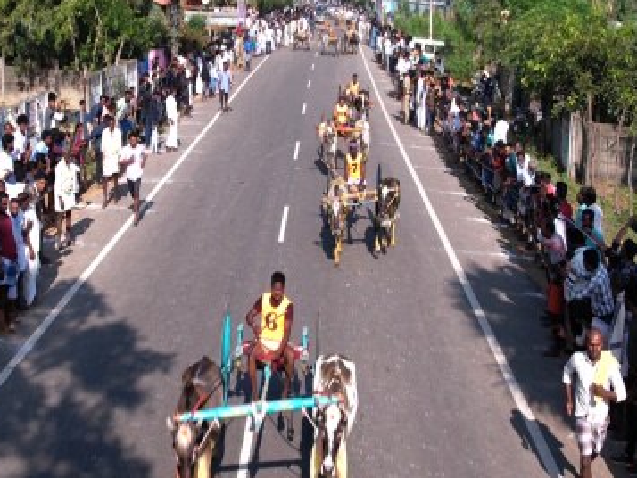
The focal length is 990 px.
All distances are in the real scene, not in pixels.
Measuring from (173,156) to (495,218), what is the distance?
916 centimetres

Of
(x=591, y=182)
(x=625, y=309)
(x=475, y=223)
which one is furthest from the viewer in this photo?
(x=591, y=182)

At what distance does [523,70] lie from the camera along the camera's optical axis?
27512 mm

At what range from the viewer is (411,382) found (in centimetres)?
1112

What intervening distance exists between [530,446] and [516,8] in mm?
25022

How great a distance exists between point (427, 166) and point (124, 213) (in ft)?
31.1

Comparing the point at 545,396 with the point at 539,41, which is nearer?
the point at 545,396

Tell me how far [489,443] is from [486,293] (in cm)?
514

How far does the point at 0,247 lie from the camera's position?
1201 cm

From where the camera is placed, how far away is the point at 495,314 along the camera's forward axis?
45.2 feet

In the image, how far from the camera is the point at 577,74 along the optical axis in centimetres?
2490

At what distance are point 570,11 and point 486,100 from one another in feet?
25.5

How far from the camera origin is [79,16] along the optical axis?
33644 mm

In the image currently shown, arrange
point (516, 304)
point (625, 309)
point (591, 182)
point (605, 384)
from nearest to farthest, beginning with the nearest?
point (605, 384) → point (625, 309) → point (516, 304) → point (591, 182)

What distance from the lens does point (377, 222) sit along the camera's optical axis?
16044 millimetres

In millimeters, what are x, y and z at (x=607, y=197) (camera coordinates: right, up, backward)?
(7164, 1058, -24821)

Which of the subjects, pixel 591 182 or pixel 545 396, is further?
pixel 591 182

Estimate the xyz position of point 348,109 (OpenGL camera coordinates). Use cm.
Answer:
(77, 331, -2508)

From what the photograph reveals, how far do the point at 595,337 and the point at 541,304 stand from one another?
618 centimetres

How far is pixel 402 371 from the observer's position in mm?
11406

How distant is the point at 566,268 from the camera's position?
12.3m

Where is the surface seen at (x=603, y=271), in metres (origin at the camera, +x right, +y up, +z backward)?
(3.16, -0.36, -11.12)

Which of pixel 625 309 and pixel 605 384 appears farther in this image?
pixel 625 309
